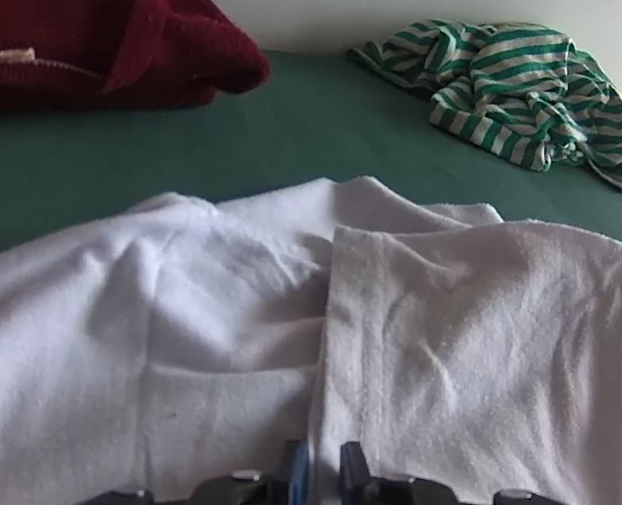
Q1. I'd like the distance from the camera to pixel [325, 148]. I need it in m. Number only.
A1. 0.345

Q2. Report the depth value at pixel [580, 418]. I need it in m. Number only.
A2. 0.179

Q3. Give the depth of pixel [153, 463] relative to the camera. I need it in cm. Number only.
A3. 14.6

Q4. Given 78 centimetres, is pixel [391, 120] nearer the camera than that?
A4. yep

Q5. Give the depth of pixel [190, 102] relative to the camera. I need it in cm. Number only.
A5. 34.4

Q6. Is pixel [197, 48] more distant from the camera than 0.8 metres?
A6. nope

